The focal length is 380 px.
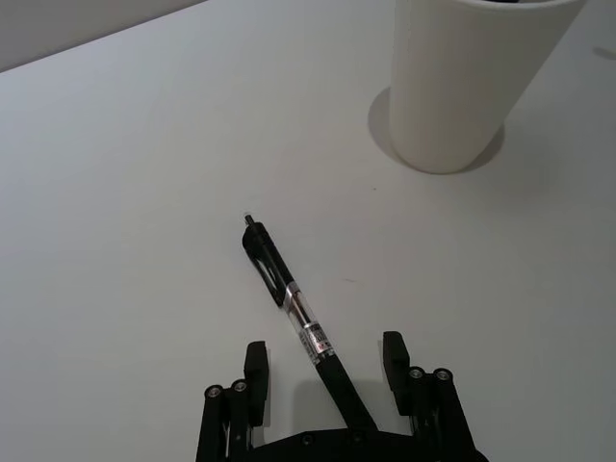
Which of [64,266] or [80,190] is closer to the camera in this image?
[64,266]

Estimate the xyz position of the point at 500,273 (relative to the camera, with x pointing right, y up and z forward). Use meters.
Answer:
(0.102, -0.026, 0.201)

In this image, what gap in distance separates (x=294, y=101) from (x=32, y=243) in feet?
0.58

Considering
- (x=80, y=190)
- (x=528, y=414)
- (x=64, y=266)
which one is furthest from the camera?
(x=80, y=190)

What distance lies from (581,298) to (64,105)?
33.3 cm

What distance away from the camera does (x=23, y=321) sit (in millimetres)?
180

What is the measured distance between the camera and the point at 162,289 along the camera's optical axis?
0.627 ft

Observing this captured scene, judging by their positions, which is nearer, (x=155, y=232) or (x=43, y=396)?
(x=43, y=396)

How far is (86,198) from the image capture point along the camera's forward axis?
0.709 feet

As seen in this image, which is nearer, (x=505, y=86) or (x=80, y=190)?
(x=505, y=86)

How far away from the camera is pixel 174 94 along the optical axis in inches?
10.19

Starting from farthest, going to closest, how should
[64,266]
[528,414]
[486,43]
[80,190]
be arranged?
1. [80,190]
2. [64,266]
3. [528,414]
4. [486,43]

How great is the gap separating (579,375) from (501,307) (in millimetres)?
44

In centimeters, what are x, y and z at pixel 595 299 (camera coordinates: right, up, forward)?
(14.9, -3.9, 19.6)

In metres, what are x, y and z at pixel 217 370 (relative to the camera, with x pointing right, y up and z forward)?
(-0.043, -0.067, 0.174)

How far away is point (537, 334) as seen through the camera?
0.610 ft

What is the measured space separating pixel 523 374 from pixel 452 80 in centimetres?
14.0

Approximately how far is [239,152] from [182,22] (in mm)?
146

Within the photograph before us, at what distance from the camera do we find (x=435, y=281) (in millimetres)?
197

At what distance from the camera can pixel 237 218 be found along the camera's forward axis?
212 mm

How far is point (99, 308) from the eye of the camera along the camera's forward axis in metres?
0.18

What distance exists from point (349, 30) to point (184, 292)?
240 mm

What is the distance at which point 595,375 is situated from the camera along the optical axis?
0.18 m
